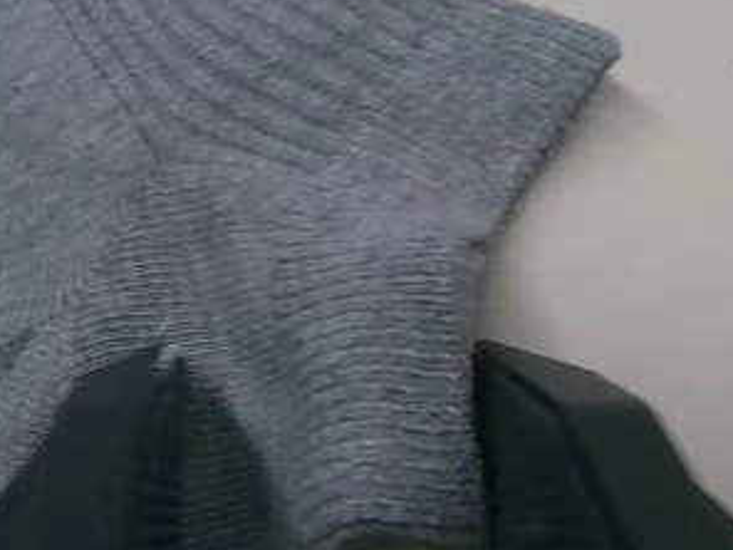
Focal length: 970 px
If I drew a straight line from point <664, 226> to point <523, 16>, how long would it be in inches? 1.1
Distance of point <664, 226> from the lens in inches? 4.2
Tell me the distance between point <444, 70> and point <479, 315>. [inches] 1.1
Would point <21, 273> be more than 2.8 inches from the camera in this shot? Yes.
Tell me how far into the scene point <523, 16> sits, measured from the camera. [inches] 4.4
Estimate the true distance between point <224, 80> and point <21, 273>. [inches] 1.3
